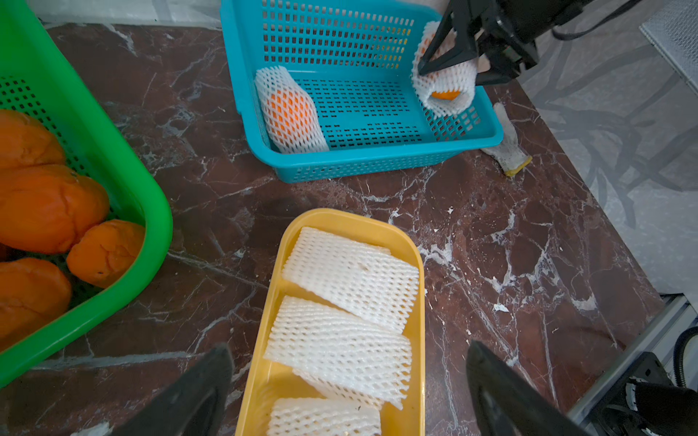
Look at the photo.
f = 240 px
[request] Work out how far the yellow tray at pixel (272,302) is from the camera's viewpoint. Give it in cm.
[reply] 22.6cm
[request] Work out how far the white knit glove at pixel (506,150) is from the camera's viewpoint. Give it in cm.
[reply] 50.1cm
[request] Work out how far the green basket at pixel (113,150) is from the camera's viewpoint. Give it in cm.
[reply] 19.9cm
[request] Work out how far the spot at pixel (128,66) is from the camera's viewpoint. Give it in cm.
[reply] 33.3cm
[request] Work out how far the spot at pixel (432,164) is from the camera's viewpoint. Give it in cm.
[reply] 42.6cm
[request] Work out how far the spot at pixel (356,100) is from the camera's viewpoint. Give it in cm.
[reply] 43.3cm
